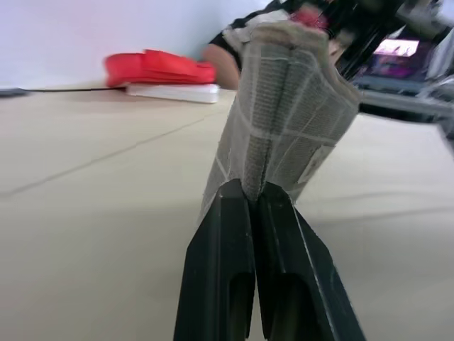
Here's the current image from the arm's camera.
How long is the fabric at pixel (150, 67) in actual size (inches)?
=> roughly 9.4 inches
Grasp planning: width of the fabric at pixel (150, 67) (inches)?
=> roughly 2.5 inches
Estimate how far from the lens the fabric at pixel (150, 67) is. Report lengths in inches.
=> roughly 22.3 inches
